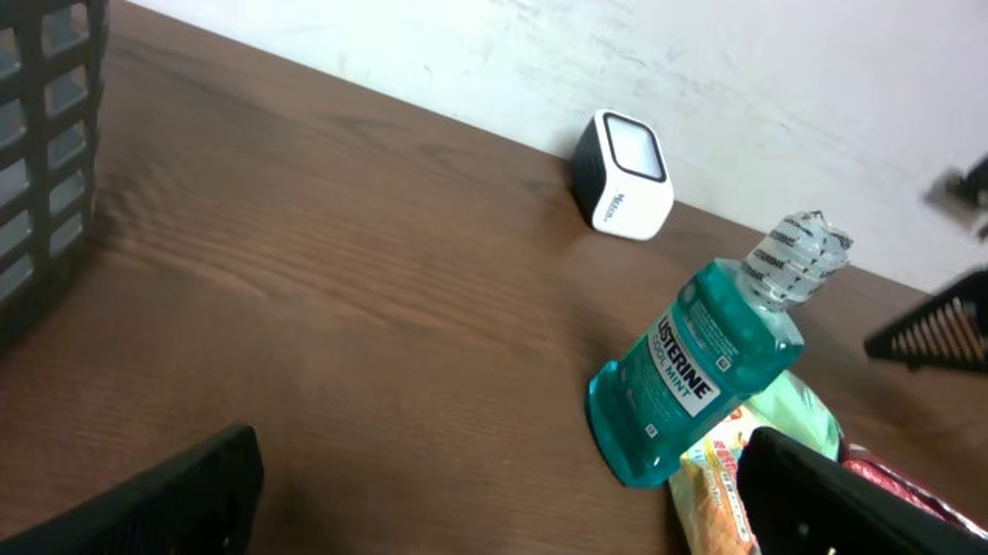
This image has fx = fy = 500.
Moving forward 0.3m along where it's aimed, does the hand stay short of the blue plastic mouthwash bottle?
no

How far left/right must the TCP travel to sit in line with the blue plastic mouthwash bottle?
right: 0.11m

